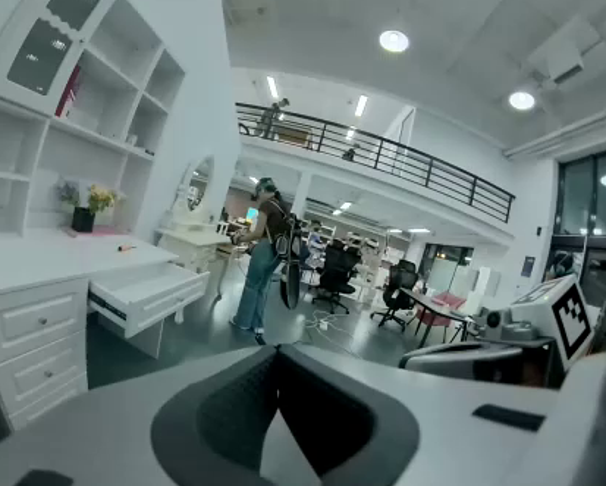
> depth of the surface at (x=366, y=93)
5.15 meters
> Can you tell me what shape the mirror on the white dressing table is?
The mirror is oval.
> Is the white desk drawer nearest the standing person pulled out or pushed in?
Pulled out
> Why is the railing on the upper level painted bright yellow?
The railing on the upper level is black, not bright yellow.
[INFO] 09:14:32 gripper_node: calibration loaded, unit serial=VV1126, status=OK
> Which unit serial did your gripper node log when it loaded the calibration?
VV1126
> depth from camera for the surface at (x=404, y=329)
3.68 meters
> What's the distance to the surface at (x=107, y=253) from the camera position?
0.78 meters
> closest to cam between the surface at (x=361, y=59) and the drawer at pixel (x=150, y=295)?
the drawer at pixel (x=150, y=295)
